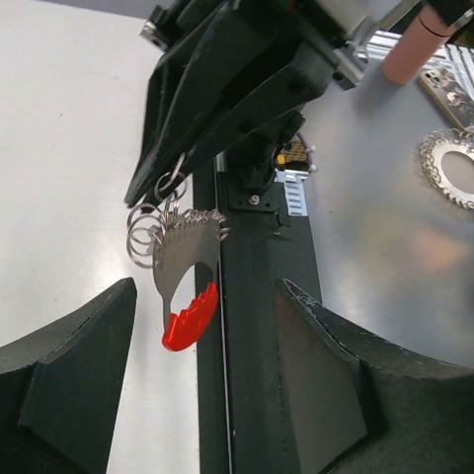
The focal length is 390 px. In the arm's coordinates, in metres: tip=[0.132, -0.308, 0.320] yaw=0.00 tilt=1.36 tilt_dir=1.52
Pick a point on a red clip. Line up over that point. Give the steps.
Red clip: at (187, 326)
Going straight down, the gripper lands at: (167, 341)
Gap right in the picture: about 0.011 m
Gap up in the picture: about 0.009 m
Picture right, in the arm's axes = (cos(yaw), sin(yaw)) = (cos(0.00), sin(0.00)) = (1.000, 0.000)
Picture up, in the arm's axes = (-sin(yaw), cos(yaw)) = (0.000, 1.000)
Move = gap right * picture right + gap up * picture up = 0.011 * (1.000, 0.000) + 0.009 * (0.000, 1.000) = (0.011, 0.009) m
Target = tip + move = (0.132, -0.308) + (0.011, 0.009) = (0.143, -0.299) m
Distance to move = sqrt(0.011^2 + 0.009^2) = 0.014 m
Lined up to begin with (within 0.02 m)? 0.014 < 0.02, so yes
